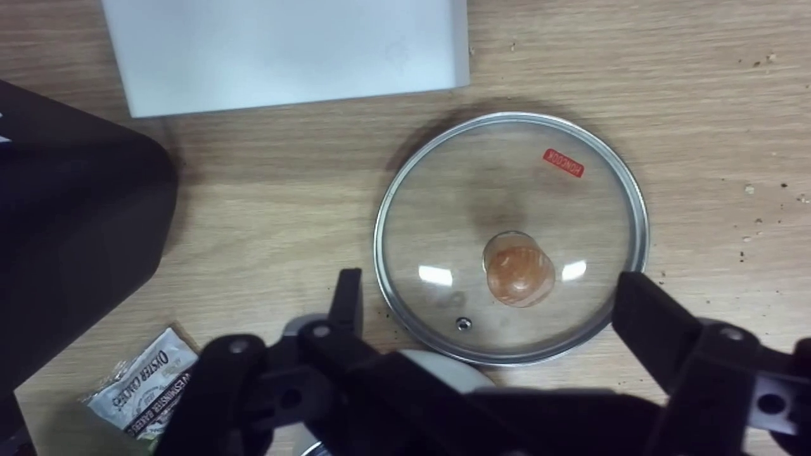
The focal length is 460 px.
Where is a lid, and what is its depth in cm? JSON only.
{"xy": [545, 263], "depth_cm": 24.1}
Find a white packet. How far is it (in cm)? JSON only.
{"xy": [134, 403], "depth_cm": 33.9}
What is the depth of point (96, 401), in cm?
35.2
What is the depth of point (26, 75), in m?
0.288
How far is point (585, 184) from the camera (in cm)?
29.4
